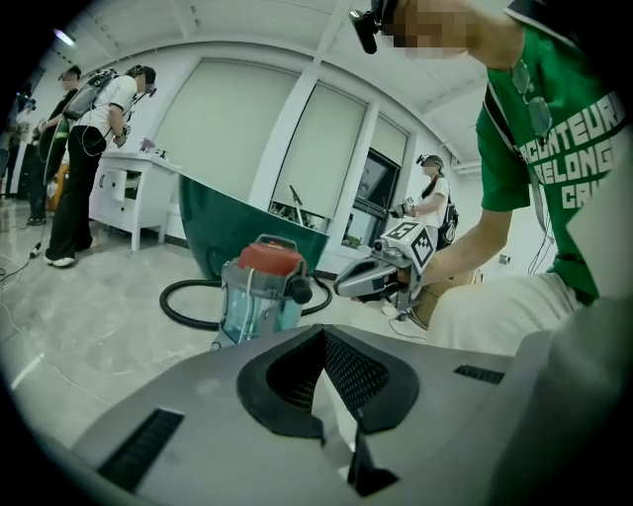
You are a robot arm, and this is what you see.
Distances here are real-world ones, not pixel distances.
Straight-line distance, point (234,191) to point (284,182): 0.57 m.
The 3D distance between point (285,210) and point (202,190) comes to 1.12 m.
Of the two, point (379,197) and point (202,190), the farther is point (379,197).
